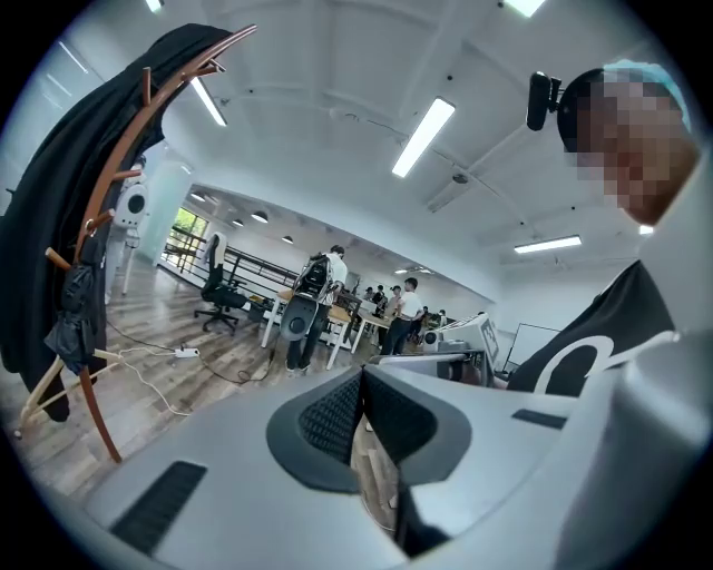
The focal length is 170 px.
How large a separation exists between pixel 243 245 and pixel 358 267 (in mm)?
2991

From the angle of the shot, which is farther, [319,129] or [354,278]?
[354,278]

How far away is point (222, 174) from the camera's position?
2687 millimetres

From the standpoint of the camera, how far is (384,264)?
4.442 meters

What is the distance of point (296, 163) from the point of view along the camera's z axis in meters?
2.850

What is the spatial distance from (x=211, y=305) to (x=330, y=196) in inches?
115.75

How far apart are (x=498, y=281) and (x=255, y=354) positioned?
5.673 m

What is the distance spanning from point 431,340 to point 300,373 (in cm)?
199.6

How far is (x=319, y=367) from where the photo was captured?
2.079 m

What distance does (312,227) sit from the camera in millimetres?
3820

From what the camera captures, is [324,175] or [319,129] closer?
[319,129]

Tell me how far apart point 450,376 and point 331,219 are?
3443 millimetres

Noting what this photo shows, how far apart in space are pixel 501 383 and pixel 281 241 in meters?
4.306

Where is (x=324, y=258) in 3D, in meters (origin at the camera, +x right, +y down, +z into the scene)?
(-0.287, -0.225, 1.445)

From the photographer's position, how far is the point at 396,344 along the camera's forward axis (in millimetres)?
3169

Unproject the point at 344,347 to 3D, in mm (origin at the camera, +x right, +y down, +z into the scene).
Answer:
(-255, 1284, 3253)

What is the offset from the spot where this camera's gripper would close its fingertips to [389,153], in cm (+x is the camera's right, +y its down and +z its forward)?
(55.8, -239.5, 240.4)

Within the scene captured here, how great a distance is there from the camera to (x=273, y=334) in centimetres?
252.6

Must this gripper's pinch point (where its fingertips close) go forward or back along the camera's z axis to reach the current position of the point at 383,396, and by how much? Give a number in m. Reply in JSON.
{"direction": "back", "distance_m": 0.029}

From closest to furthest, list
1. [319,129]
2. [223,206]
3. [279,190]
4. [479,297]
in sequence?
[319,129]
[279,190]
[223,206]
[479,297]

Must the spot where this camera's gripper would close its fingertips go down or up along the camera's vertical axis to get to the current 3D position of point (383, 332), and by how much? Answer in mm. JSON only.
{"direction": "down", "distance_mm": 1133}

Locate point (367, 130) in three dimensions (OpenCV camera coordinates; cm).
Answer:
(15.6, -250.0, 216.0)

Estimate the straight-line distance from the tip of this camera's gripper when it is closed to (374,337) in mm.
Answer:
4305

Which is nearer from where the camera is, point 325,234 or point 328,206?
point 328,206

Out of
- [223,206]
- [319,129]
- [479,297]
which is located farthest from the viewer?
[479,297]

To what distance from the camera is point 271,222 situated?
3667 mm

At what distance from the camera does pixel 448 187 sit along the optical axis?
2.593m
